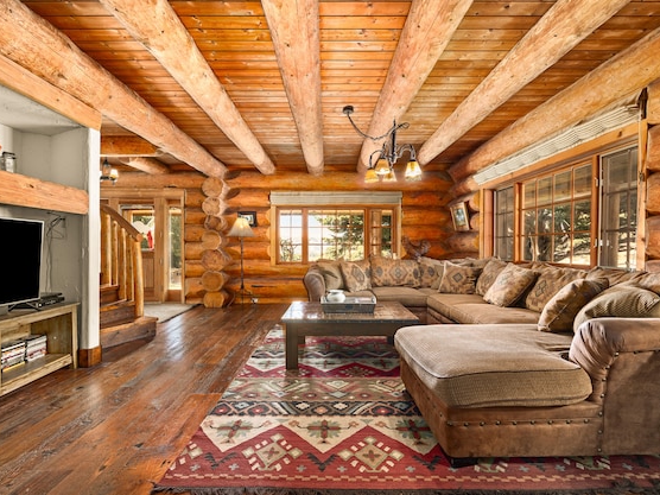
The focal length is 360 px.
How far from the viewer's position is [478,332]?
223 cm

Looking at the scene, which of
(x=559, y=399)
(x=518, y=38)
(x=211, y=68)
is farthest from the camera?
(x=211, y=68)

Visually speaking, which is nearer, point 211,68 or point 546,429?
point 546,429

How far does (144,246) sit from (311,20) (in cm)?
852

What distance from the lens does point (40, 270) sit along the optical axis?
323 cm

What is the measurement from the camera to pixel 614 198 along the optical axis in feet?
10.3

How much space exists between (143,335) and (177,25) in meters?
3.26

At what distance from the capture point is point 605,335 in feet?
5.37

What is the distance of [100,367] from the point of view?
323 centimetres

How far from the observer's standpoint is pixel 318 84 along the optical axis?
9.70ft

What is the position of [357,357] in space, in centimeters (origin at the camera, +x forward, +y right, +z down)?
(335, 27, 104)

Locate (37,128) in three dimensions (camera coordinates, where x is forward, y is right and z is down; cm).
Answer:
(321, -252, -103)

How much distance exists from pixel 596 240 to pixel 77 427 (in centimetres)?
428

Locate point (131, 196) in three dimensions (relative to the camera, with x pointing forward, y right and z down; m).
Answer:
(6.80, -3.66, -0.94)

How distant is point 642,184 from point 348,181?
4.51 m

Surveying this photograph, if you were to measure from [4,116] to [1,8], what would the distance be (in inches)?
46.9

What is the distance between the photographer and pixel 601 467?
165 centimetres

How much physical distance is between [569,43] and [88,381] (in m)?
4.18

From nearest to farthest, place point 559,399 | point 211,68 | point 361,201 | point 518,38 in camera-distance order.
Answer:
1. point 559,399
2. point 518,38
3. point 211,68
4. point 361,201

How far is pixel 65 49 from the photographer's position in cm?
263

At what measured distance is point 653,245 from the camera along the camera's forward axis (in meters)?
2.49

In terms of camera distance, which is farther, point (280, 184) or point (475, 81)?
point (280, 184)
